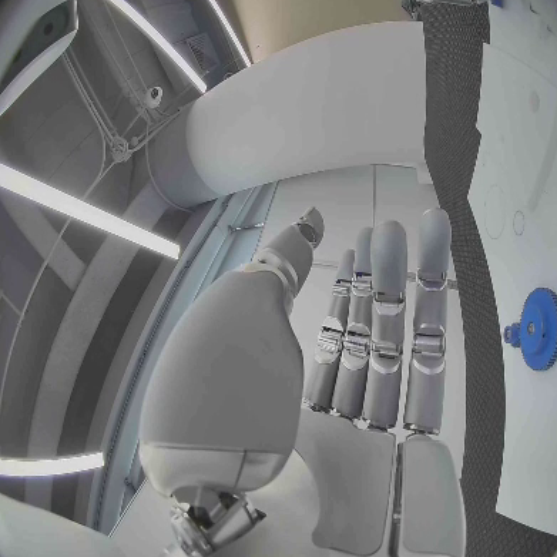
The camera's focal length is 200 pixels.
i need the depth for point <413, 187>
1.344 metres
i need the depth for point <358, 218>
1.358 metres
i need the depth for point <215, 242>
2.336 metres
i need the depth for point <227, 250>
2.326 metres
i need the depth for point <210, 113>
1.214 metres
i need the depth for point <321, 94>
0.905 metres
